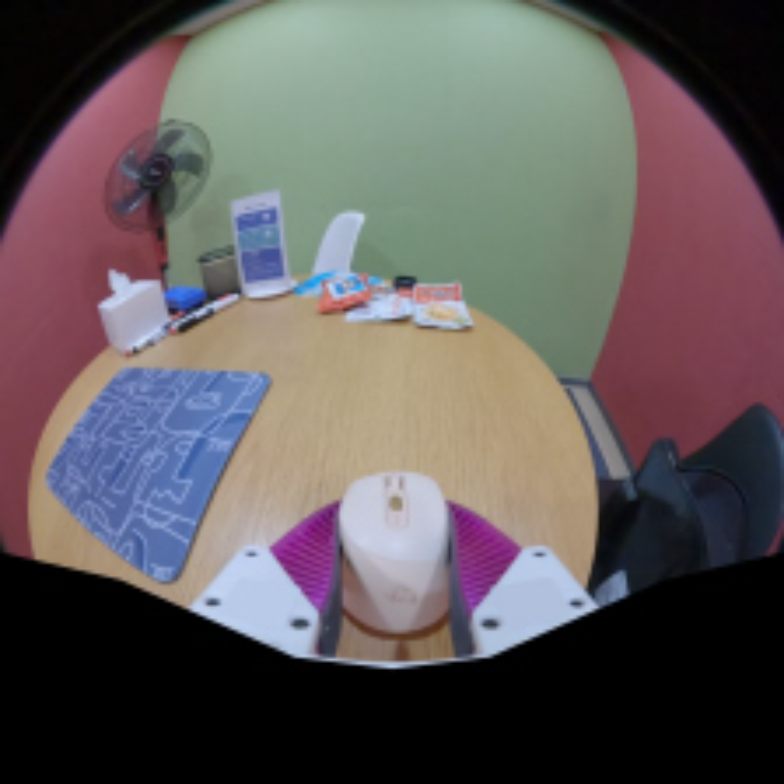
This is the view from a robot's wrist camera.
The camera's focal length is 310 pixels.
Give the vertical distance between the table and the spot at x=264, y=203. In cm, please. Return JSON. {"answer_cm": 17.8}
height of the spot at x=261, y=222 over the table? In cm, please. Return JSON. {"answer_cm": 14.4}
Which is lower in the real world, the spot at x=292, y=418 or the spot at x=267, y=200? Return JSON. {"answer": "spot at x=292, y=418"}
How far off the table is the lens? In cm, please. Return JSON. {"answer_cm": 19.7}
